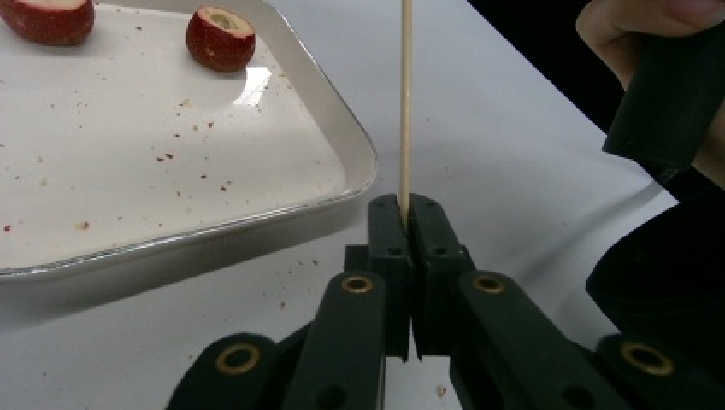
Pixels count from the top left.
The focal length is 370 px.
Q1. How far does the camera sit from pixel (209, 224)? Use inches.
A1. 5.1in.

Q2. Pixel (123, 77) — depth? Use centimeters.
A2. 15.3cm.

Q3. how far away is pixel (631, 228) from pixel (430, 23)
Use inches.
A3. 10.0in.

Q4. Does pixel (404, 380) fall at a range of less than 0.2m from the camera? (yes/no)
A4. Yes.

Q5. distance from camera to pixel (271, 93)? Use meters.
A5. 0.188m.

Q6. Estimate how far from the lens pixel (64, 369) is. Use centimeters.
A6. 9.3cm.

